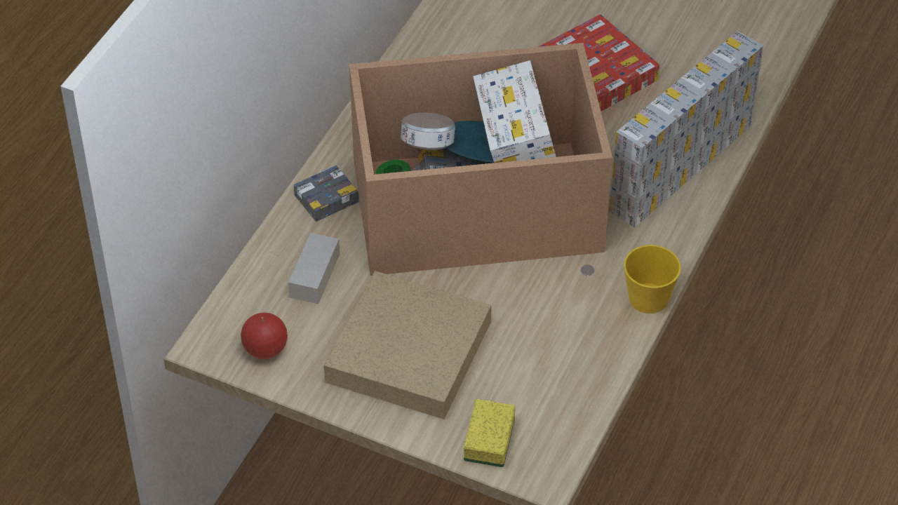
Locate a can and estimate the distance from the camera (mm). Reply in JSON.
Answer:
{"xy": [427, 130], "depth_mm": 3317}

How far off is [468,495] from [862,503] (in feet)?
2.377

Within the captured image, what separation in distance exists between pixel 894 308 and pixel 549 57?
1.150 metres

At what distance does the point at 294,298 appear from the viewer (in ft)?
10.983

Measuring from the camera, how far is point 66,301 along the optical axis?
421.2 centimetres

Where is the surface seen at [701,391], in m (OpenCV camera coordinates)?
(0.486, 0.266, 4.066)

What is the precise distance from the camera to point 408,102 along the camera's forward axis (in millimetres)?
3449

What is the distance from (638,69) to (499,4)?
12.45 inches

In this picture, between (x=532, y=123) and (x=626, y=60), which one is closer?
(x=532, y=123)

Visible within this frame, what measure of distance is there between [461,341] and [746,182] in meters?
1.369

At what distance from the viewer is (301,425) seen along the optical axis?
4.011 metres

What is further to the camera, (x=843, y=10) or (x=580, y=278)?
(x=843, y=10)

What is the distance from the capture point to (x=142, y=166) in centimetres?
314.2

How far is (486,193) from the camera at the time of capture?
327.1 centimetres

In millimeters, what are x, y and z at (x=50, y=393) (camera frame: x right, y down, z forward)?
(-764, 271, 4060)

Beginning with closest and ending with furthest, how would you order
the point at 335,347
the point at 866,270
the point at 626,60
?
1. the point at 335,347
2. the point at 626,60
3. the point at 866,270

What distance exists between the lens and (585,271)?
3385 mm

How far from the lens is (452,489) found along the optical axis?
3.915 metres
